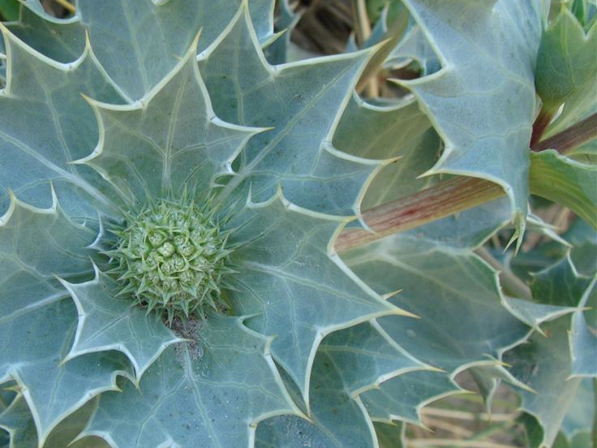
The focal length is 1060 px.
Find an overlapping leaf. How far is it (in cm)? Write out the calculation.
Position in the image: (15, 316)
Opposite edges: (31, 207), (40, 441)
Size in the image = √((40 - 31)² + (441 - 207)²) = 234 px
True size ≈ 3.8 cm
Distance = focal length · true size / size in the image = 1060 · 3.8 / 234 = 17.2 cm
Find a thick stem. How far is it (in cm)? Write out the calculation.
Position in the image: (419, 209)
Opposite edges: (334, 243), (494, 183)
Size in the image = √((494 - 334)² + (243 - 183)²) = 171 px
True size ≈ 3.0 cm
Distance = focal length · true size / size in the image = 1060 · 3.0 / 171 = 18.6 cm
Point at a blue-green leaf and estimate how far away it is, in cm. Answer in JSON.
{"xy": [197, 407], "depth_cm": 17.5}
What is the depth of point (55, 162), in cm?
18.6
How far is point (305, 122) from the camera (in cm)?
18.0
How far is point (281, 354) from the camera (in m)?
0.176
